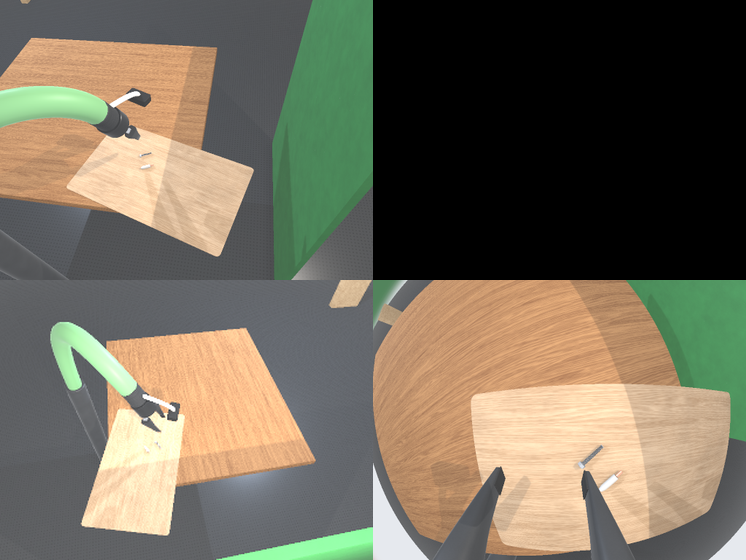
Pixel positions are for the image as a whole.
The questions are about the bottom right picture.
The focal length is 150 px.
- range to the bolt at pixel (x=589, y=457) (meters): 0.180
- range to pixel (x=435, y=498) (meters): 0.219
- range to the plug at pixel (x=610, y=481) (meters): 0.178
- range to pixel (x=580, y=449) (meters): 0.186
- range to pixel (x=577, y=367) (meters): 0.180
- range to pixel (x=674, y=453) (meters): 0.178
